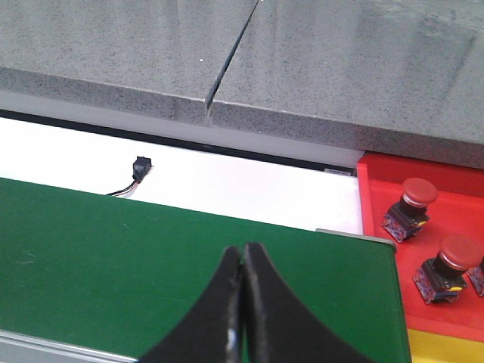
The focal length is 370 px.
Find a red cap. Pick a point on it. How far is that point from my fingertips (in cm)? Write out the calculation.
Where the fingertips would meet: pixel (249, 275), depth ≈ 11.7 cm
Red cap: pixel (461, 253), depth ≈ 35.3 cm
Forward = object depth − fingertip depth = 35.3 − 11.7 = 23.6 cm
Right of the fingertips ≈ 20.5 cm
Down from the fingertips ≈ 4.4 cm
Total distance = √(forward² + right² + down²) = √(23.6² + 20.5² + 4.4²) = 31.6 cm
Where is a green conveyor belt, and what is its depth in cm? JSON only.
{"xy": [101, 272], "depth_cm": 32.1}
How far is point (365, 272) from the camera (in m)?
0.34
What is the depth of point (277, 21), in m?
0.71
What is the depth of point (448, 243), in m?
0.36
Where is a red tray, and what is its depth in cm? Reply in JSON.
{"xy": [456, 212], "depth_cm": 49.9}
